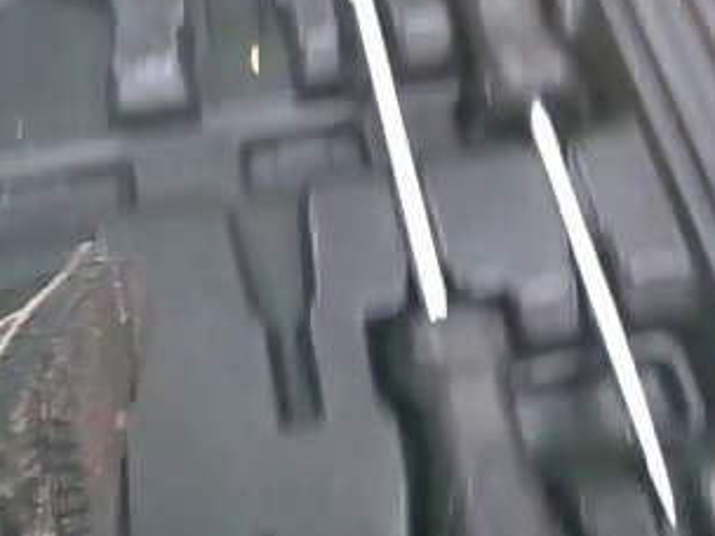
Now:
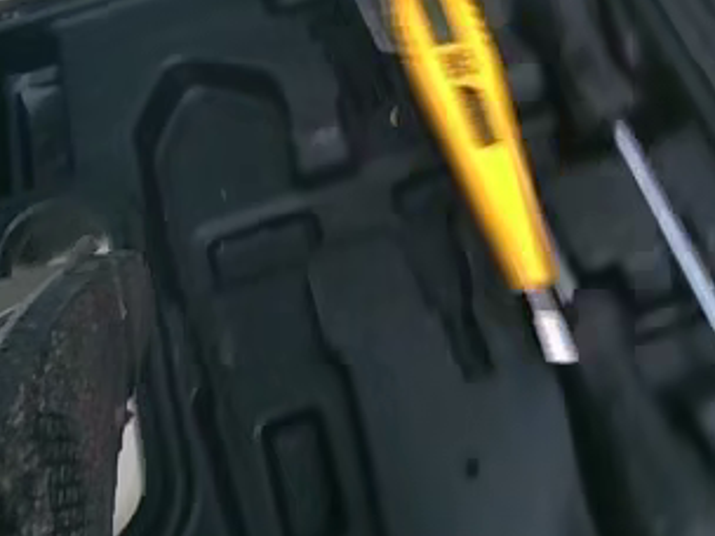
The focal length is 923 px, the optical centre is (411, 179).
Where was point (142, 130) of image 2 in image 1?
out of view
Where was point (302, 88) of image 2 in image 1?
[141, 2]
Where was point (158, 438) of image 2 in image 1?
out of view
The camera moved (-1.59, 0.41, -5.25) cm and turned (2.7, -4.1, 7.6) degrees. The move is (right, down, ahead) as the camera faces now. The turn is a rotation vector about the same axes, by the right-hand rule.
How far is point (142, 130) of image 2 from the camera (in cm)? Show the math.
In image 1: out of view, so can't triangulate
Depth ≈ 23.9 cm
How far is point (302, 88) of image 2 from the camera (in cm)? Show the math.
In image 1: (141, 2)
Lens distortion: small
Corrected for the turn = (141, 2) rotated by (-2.7, 4.1, -7.6) degrees = (195, 81)
Parallax in x = 195 − 302 = -107 px
Pixels from centre = 195 − 411 = -216 px
Depth = (focal length × move right − pixels from centre × move ahead) / parallax = (923 × (-1.59) − (-216) × (-5.25)) / (-107) = (-1467.57 − 1134) / (-107) = -2601.57 / (-107) = 24.3 cm
